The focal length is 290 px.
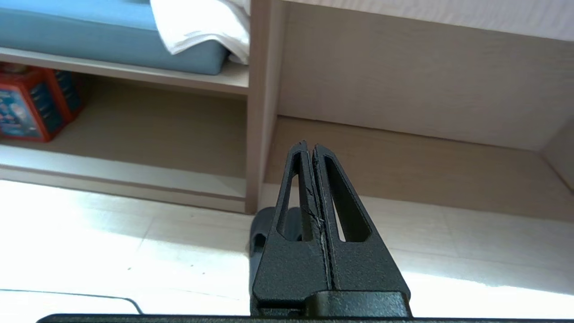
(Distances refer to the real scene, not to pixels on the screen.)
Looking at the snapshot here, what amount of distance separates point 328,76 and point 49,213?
100.5 cm

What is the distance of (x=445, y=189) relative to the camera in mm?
1033

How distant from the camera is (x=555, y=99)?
3.533ft

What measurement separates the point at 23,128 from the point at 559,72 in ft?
5.837

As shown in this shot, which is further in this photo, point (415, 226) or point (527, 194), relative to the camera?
point (527, 194)

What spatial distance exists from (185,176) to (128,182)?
15.9 cm

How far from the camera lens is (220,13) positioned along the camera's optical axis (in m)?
0.592

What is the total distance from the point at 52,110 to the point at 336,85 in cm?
96.9

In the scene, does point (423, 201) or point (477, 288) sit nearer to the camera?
point (477, 288)

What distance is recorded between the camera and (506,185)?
1084 mm

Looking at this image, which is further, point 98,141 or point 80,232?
point 98,141

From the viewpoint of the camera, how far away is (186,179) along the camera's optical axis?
86.0 centimetres

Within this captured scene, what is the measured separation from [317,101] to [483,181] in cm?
70.6

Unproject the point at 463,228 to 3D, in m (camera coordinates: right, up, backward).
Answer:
(0.568, -0.215, -0.923)

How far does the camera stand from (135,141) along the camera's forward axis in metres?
0.945

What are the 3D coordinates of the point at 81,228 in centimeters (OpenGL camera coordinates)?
(-56.9, -18.5, -79.2)

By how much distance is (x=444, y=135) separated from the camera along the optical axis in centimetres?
124.1

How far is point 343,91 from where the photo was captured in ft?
3.773

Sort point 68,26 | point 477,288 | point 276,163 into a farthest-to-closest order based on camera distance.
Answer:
1. point 276,163
2. point 477,288
3. point 68,26

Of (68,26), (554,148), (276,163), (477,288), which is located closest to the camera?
(68,26)

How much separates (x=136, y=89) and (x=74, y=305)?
0.790 meters

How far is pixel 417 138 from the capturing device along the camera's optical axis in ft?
4.007

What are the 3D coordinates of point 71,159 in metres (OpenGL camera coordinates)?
(-0.648, 0.005, -0.864)
